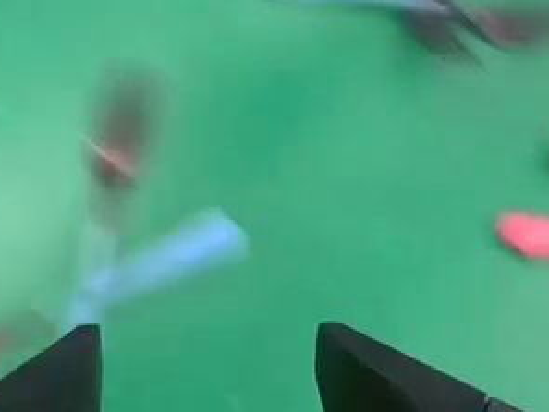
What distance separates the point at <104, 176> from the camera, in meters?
Roughly 0.271 meters.
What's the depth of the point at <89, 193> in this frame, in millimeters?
Roughly 266 millimeters.
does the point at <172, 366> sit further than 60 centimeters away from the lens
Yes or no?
No.
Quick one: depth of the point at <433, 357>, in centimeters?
Roughly 31.9 centimeters.
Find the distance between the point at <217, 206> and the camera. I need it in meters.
Roughly 0.292 meters.
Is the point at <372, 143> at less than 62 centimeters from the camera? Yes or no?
Yes.
